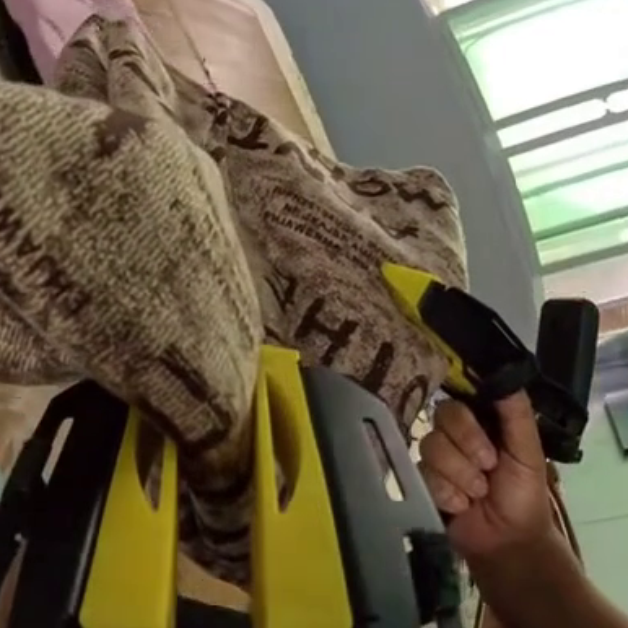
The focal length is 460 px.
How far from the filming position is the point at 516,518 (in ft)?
0.86

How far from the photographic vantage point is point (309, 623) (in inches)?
2.37

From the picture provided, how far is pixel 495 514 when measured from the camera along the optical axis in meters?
0.26

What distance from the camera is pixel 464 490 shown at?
0.26 metres

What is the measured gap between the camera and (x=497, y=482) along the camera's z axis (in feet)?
0.86

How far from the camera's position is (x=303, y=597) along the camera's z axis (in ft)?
0.21
